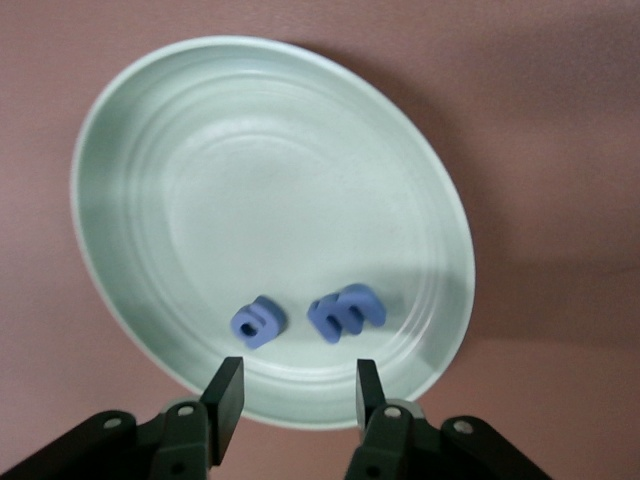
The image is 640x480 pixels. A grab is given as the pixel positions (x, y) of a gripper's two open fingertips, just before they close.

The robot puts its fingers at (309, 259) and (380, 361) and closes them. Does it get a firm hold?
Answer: No

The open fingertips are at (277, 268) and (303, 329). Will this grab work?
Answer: No

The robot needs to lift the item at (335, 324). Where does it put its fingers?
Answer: [[324, 276], [368, 346]]

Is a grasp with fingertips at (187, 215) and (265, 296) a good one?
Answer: No

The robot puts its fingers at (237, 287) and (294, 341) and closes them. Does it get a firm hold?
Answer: Yes

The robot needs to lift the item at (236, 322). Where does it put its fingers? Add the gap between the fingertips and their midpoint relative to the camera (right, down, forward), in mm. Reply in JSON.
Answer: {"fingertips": [[230, 291], [285, 349]], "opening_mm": 46, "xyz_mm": [-37, 44, 221]}

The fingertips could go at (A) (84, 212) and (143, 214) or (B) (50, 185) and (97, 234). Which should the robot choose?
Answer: A

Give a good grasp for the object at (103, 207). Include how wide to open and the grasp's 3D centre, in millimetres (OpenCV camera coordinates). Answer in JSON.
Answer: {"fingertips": [[112, 78], [168, 139]], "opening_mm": 37, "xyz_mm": [-86, -64, 181]}

